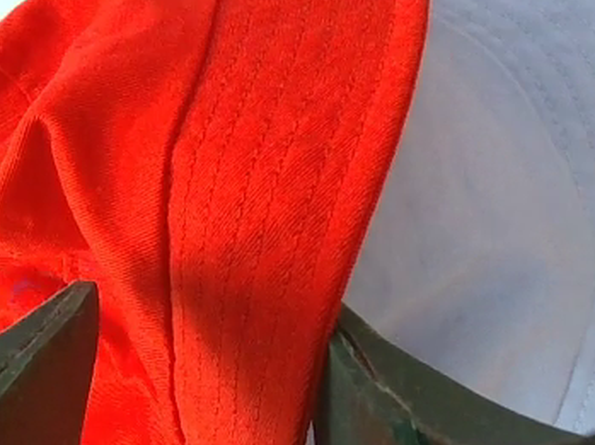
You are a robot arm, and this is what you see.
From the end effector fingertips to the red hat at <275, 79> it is 51 mm.
